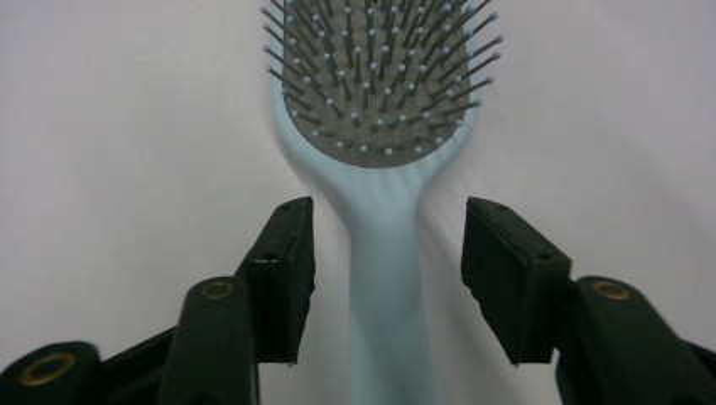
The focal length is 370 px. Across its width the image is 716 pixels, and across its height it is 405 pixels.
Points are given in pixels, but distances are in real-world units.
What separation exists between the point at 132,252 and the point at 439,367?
113 millimetres

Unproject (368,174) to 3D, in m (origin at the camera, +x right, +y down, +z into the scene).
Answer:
(0.004, -0.009, 0.123)

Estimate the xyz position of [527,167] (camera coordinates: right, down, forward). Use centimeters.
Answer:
(6.2, -1.2, 13.3)

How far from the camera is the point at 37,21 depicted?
144 millimetres

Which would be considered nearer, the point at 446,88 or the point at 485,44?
the point at 446,88

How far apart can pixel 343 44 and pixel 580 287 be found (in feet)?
0.324

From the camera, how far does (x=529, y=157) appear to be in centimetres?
13.4

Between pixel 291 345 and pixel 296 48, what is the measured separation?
9.4cm

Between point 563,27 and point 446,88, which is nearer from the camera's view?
point 446,88

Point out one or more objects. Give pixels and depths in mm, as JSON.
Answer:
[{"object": "hairbrush", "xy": [377, 76], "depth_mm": 120}]

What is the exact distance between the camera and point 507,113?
0.448 feet

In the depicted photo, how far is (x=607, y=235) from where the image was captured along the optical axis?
5.07 inches

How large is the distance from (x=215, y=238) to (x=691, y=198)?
17.1cm

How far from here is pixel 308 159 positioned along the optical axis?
12.3cm

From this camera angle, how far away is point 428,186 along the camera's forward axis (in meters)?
0.132

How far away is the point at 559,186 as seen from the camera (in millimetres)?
132

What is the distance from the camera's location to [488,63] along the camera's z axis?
0.436ft
